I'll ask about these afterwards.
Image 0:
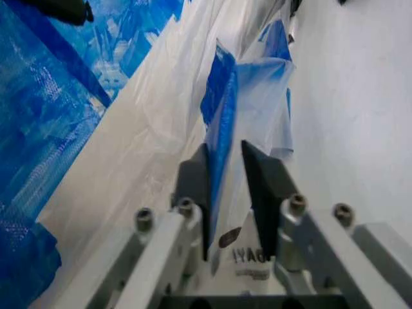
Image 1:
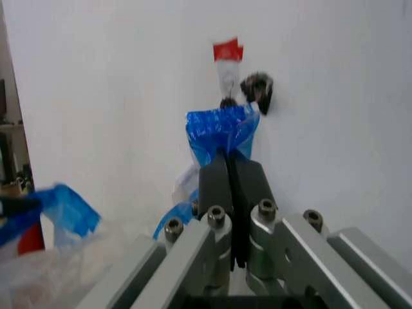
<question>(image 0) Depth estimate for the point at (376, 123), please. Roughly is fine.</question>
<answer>around 25 centimetres</answer>
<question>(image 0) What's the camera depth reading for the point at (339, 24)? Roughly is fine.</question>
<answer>around 26 centimetres</answer>
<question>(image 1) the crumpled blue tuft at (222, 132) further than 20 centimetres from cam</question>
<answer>no</answer>
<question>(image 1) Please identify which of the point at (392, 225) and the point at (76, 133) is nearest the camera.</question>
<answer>the point at (392, 225)</answer>
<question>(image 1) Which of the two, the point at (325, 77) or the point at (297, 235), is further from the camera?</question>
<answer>the point at (325, 77)</answer>
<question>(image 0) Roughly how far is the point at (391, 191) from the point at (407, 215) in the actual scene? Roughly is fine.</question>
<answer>around 3 centimetres</answer>
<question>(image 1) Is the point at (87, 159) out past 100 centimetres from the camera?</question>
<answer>no</answer>
